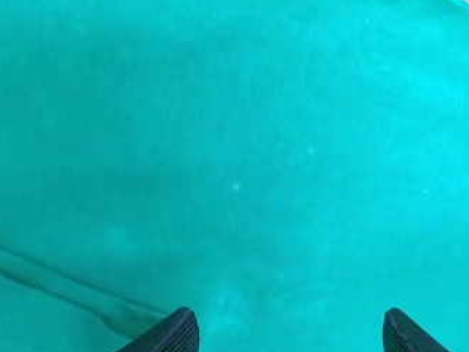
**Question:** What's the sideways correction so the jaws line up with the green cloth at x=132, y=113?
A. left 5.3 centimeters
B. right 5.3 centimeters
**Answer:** A. left 5.3 centimeters

